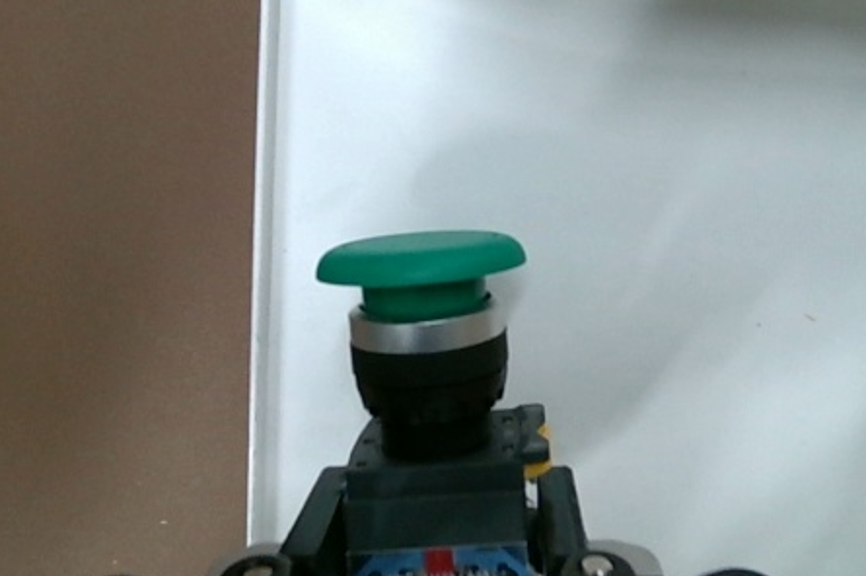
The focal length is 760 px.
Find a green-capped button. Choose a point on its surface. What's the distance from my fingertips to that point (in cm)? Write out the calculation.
Where the fingertips would meet: at (445, 504), depth ~ 16.4 cm
Green-capped button: at (427, 275), depth ~ 13.0 cm
Forward = object depth - fingertip depth = 13.0 - 16.4 = -3.4 cm
Right of the fingertips ~ -0.1 cm
Down from the fingertips ~ -5.2 cm
Straight-line distance = sqrt(forward**2 + right**2 + down**2) = sqrt((-3.4)**2 + (-0.1)**2 + (-5.2)**2) = 6.2 cm
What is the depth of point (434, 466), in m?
0.132
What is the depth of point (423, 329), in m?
0.131
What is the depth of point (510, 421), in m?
0.148
